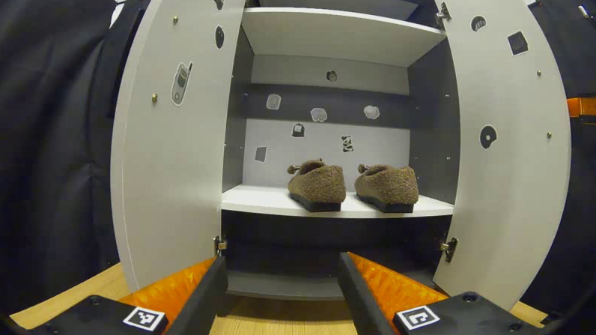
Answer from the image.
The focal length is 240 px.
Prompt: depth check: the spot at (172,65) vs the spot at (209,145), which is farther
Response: The spot at (209,145)

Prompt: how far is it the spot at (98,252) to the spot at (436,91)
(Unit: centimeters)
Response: 138.3 centimeters

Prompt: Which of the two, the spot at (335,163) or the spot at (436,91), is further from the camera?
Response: The spot at (335,163)

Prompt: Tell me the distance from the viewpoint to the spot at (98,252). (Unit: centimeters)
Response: 70.0 centimeters

